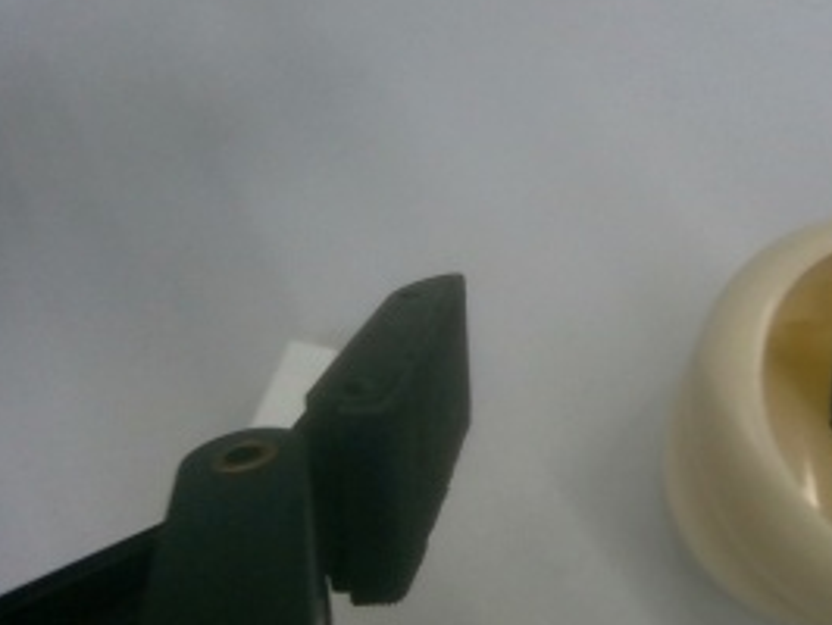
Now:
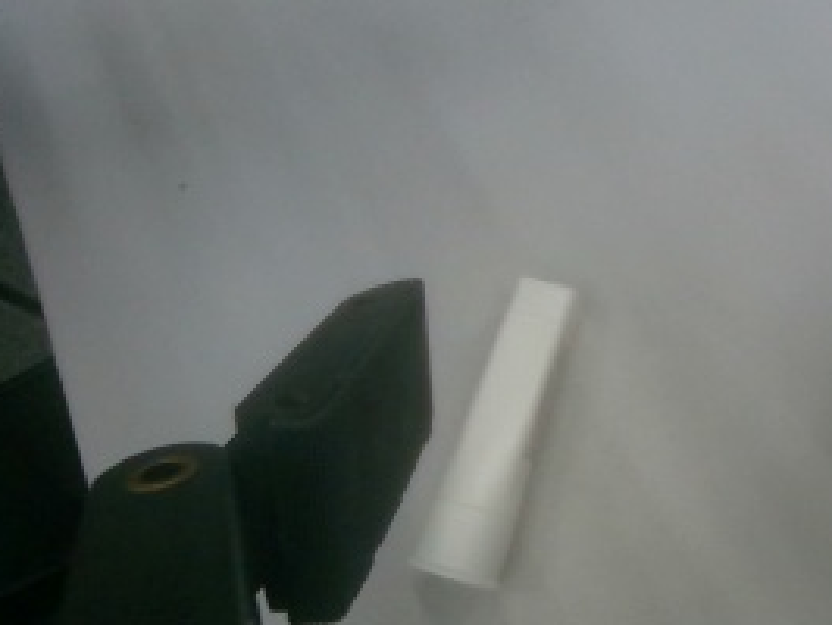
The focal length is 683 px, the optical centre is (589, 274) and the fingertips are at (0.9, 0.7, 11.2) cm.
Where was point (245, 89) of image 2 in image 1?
[58, 159]
